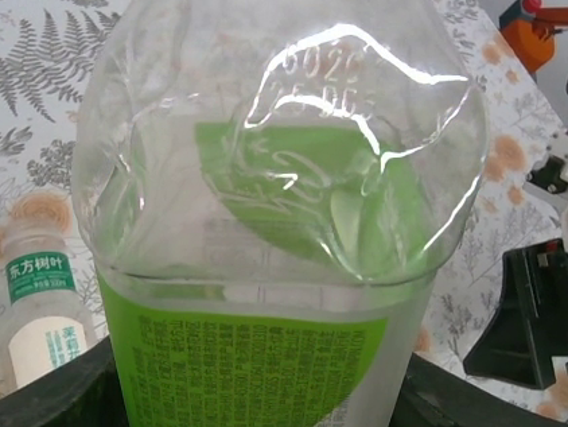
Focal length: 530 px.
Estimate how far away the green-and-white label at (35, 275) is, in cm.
32.8
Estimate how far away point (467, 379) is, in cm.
47.8
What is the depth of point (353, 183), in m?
0.072
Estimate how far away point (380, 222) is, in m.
0.071
